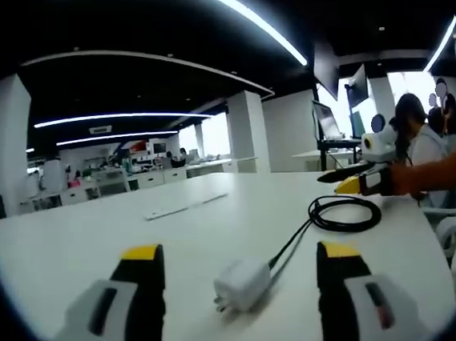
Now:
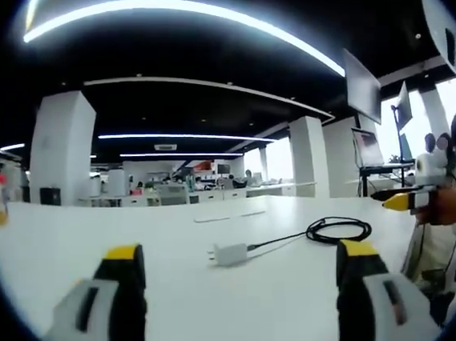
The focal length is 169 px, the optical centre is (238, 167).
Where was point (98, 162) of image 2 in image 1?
[35, 156]
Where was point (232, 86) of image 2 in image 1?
[171, 59]
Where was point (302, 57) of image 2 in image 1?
[251, 32]
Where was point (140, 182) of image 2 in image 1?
[78, 172]
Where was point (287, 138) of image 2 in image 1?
[224, 114]
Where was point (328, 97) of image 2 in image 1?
[271, 73]
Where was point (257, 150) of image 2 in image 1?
[192, 126]
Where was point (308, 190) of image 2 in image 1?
[250, 165]
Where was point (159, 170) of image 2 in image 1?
[95, 155]
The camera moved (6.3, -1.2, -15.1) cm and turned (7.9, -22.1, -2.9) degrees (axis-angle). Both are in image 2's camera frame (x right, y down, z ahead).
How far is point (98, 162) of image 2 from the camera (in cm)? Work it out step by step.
In image 1: (35, 156)
Lens distortion: too large to triangulate
Depth by eye ~ 490.9 cm
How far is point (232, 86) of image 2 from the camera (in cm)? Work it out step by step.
In image 1: (171, 59)
Lens distortion: too large to triangulate
Depth by eye ~ 292.8 cm
